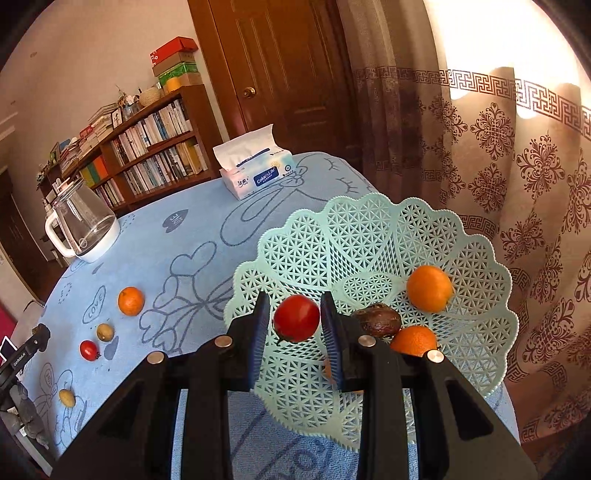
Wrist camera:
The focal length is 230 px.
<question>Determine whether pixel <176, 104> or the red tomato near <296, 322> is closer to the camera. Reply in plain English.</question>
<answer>Pretty sure it's the red tomato near <296, 322>.</answer>
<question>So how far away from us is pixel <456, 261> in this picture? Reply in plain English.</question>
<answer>Somewhere near 169 mm.</answer>
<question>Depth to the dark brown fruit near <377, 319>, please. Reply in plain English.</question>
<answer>I'd say 140 mm.</answer>
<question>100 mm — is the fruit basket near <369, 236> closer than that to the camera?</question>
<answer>no</answer>
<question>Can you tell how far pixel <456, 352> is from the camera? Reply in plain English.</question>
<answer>Its depth is about 121 mm.</answer>
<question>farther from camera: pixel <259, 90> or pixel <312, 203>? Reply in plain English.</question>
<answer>It's pixel <259, 90>.</answer>
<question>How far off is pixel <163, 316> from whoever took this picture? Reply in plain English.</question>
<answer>Roughly 231 mm.</answer>
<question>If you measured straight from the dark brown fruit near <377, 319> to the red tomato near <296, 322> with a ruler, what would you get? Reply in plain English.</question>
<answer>Around 67 mm, point to point.</answer>
